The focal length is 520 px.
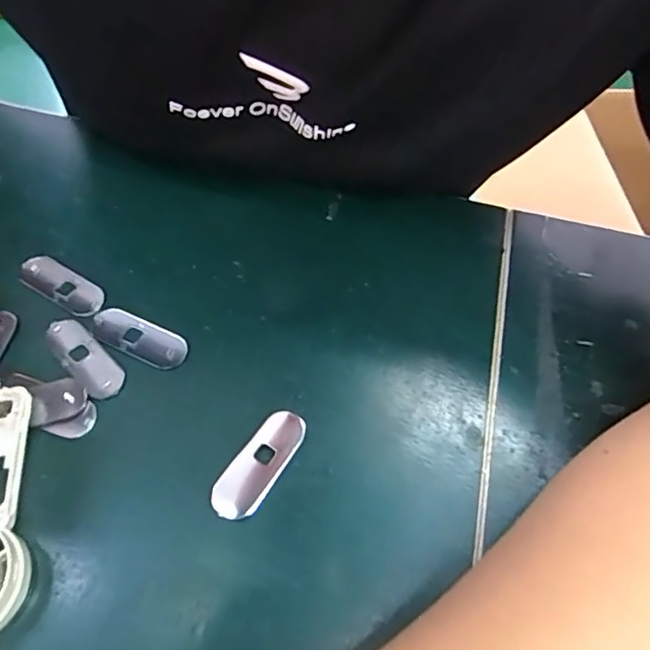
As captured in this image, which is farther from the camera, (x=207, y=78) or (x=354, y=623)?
(x=207, y=78)

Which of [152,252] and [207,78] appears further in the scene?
[152,252]

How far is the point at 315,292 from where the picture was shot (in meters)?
0.276

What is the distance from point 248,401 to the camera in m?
0.240

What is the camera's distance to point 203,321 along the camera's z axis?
0.264 meters

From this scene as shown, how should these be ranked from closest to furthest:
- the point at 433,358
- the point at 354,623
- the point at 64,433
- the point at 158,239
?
the point at 354,623 → the point at 64,433 → the point at 433,358 → the point at 158,239

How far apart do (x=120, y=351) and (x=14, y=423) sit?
2.09 inches

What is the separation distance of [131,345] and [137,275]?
4.3 centimetres

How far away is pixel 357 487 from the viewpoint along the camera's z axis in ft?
0.741

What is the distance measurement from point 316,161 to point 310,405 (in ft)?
0.441

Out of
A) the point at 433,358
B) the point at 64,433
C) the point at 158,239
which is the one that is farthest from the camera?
the point at 158,239

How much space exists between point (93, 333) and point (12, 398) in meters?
0.046

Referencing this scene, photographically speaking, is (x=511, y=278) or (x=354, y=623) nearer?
(x=354, y=623)

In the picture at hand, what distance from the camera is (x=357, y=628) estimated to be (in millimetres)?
196

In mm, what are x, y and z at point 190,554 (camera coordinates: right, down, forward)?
(-52, 89, 204)

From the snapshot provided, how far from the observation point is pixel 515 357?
0.840 feet

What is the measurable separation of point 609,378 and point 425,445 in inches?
3.83

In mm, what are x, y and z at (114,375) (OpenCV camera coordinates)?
(-98, 23, 243)

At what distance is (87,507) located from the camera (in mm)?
212

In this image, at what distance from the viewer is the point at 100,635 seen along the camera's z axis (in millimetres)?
188

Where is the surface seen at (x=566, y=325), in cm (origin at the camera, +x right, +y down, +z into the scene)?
(12.4, 0.0, 26.9)

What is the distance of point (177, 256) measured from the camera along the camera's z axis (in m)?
0.284

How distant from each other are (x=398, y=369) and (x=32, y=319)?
0.181m
